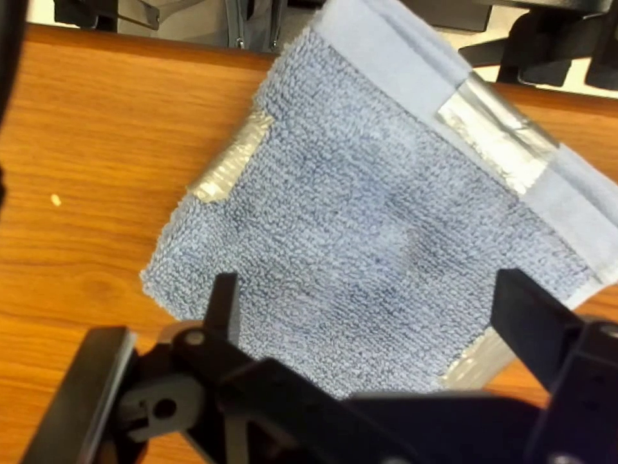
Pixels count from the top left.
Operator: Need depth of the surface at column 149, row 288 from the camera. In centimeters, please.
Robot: around 23.3 centimeters
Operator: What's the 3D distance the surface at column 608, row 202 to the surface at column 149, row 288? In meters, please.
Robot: around 0.213 meters
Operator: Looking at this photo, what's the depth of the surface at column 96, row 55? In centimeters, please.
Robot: around 20.2 centimeters
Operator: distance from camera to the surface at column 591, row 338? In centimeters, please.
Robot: around 11.8 centimeters
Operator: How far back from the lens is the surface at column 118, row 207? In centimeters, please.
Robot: around 22.7 centimeters
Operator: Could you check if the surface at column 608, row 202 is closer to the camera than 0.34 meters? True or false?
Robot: true
